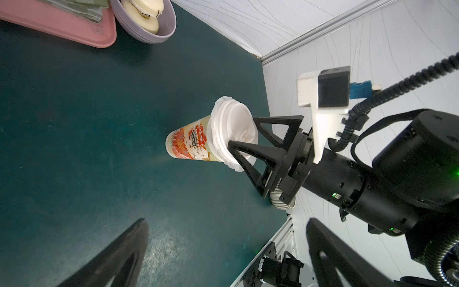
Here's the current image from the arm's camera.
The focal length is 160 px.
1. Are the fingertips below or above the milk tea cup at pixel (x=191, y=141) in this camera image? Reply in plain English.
The fingertips appear below the milk tea cup at pixel (x=191, y=141) in the camera image.
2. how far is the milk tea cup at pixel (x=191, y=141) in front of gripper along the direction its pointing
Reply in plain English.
The axial distance from the jaws to the milk tea cup at pixel (x=191, y=141) is 7.1 inches.
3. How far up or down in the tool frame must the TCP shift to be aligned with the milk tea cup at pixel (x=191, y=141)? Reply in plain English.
For the arm to point straight at the milk tea cup at pixel (x=191, y=141), its up/down shift in the gripper frame is 1.5 inches down.
